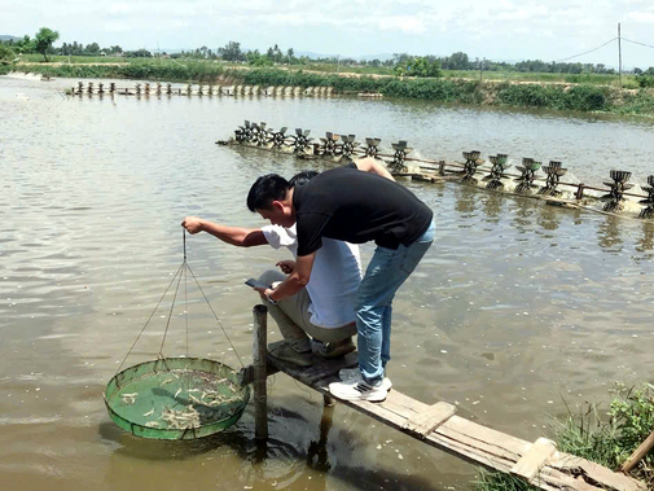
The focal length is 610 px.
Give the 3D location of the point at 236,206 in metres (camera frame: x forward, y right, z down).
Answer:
(12.85, -1.89, -0.81)

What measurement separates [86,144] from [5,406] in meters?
16.7

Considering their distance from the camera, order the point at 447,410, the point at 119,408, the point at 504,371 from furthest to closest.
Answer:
the point at 504,371, the point at 119,408, the point at 447,410

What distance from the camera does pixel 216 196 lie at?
13.8 meters

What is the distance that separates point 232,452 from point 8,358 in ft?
9.05

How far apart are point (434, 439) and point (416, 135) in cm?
2731

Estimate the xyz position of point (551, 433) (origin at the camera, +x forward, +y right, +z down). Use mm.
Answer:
(5236, 1912, 1602)

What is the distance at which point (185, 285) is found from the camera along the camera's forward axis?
26.9 ft

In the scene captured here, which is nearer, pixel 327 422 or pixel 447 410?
pixel 447 410

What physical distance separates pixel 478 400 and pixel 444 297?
2615 millimetres

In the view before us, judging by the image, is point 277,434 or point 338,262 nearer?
point 338,262

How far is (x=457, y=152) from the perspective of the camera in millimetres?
24660

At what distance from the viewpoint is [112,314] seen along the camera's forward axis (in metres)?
7.17

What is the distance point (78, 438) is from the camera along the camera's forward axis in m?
4.93

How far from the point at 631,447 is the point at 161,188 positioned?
11.9m

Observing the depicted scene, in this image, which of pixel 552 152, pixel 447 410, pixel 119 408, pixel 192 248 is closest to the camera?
pixel 447 410

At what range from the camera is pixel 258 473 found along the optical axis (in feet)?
15.1

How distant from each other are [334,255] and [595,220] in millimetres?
10862

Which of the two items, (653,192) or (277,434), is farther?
(653,192)

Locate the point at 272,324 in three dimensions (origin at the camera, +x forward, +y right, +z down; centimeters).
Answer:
(732, -65, 94)

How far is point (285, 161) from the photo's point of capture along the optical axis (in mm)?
20132

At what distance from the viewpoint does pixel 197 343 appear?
21.8ft

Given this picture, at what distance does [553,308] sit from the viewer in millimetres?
7934
